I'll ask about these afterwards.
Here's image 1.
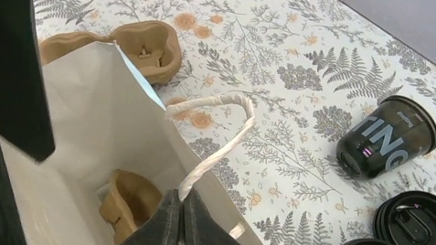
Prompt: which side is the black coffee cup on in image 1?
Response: Right

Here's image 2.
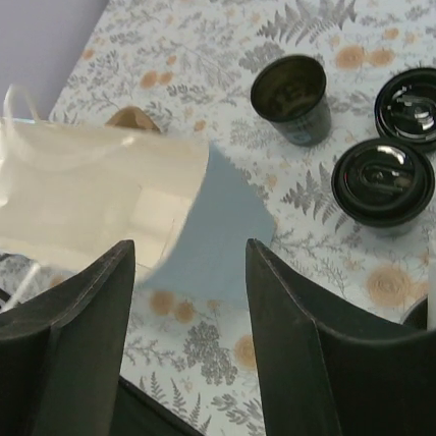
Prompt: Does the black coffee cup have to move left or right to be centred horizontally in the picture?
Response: Left

